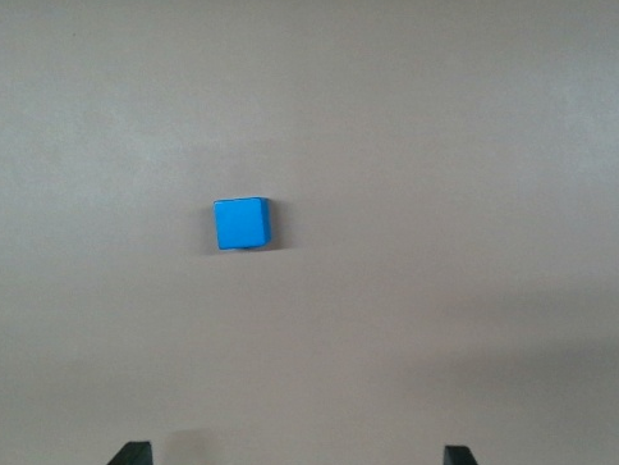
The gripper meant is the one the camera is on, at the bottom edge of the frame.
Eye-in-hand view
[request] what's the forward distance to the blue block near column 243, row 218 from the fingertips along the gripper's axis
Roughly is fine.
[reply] About 35 centimeters along the axis.
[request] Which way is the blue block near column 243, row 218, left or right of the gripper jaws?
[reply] Left, no doubt.
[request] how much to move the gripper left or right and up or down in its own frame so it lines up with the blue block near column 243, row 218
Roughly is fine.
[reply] Go 8 centimeters to the left and 8 centimeters up.
